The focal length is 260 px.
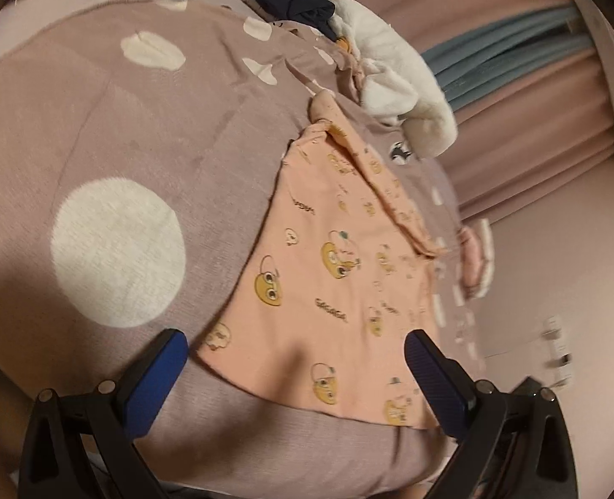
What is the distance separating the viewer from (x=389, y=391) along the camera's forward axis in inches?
7.39

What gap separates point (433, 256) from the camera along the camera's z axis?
439 millimetres

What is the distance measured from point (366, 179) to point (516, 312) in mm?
1357

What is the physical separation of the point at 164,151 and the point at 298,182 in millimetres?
111

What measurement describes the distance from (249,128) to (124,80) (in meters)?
0.11

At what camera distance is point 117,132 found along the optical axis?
3.94 inches

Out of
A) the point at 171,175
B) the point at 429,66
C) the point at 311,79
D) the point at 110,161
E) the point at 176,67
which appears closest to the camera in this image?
the point at 110,161

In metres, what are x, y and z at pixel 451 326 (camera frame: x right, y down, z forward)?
(0.313, 0.164, 0.478)

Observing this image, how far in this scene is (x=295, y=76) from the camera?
369 mm

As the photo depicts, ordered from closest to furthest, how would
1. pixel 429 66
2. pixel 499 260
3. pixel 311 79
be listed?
pixel 311 79 < pixel 429 66 < pixel 499 260

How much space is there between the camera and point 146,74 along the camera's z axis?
0.416ft

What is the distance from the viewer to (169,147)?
0.13m

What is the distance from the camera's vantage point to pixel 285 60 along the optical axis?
0.35 meters

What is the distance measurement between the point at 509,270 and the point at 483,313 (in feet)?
1.10

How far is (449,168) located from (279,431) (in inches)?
64.80

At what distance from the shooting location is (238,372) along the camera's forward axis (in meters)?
0.11

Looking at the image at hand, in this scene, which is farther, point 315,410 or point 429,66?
point 429,66

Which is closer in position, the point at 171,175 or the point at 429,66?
the point at 171,175

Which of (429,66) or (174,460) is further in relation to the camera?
(429,66)

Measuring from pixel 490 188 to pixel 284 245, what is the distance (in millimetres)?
1776

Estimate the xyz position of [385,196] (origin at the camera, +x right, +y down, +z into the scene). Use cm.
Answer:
(11.4, -7.8, 36.2)

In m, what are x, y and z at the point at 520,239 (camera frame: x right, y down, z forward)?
(1.411, -0.079, 1.278)

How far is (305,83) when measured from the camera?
1.269 ft
